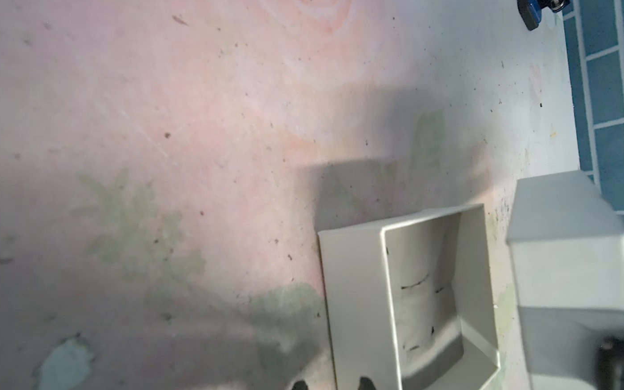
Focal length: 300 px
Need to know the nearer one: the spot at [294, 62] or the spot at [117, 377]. spot at [117, 377]
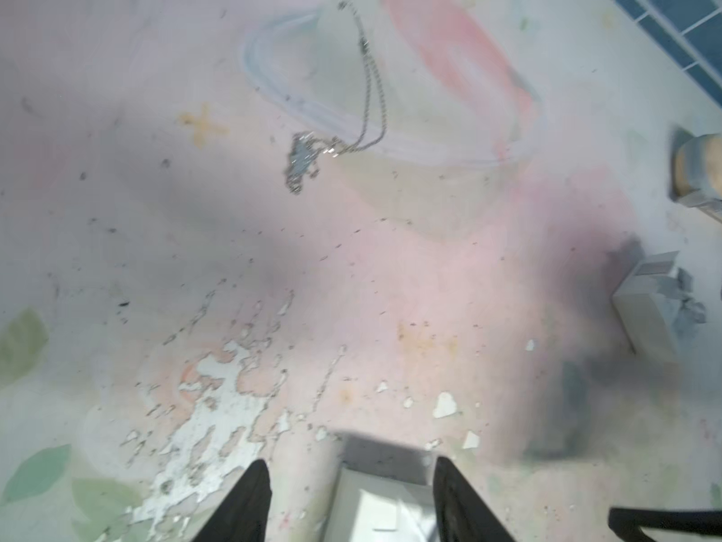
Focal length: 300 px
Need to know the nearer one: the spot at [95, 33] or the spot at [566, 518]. spot at [95, 33]
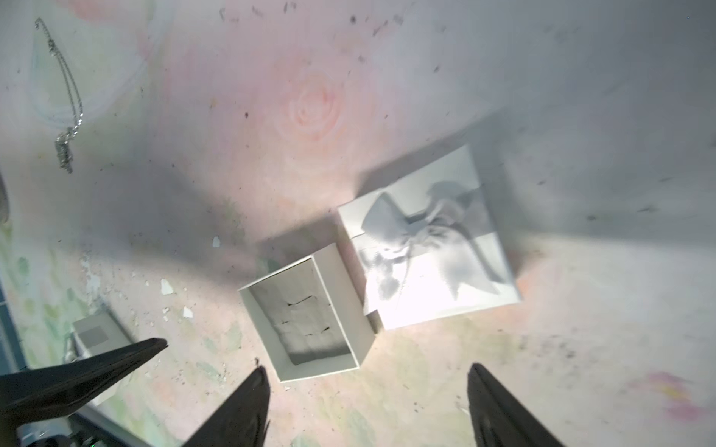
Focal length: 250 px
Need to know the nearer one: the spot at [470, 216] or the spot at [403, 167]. spot at [470, 216]
